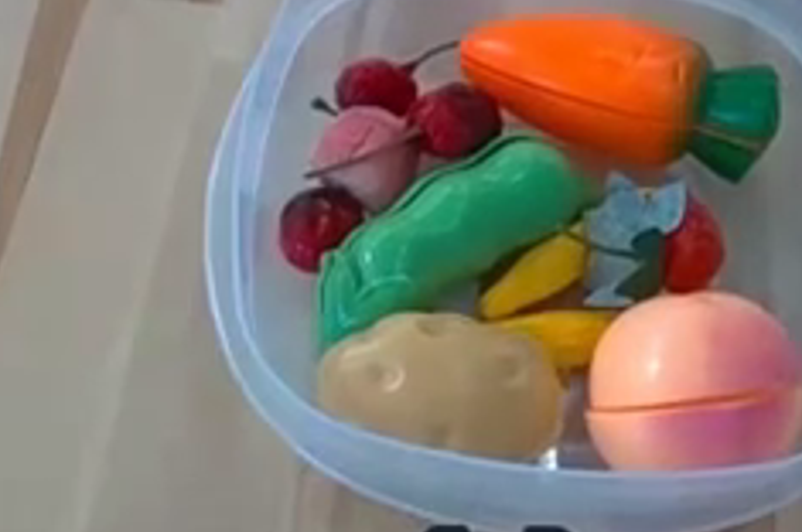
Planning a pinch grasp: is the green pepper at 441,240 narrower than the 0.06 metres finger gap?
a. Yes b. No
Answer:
a
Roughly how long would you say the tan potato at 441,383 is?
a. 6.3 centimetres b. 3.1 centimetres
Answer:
a
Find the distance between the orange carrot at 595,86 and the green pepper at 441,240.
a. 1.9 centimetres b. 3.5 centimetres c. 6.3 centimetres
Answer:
c
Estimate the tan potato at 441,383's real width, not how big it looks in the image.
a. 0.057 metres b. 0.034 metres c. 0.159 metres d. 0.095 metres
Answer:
b
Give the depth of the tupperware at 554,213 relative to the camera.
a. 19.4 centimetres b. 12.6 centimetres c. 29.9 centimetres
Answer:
c
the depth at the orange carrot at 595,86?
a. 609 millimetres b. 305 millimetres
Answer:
b
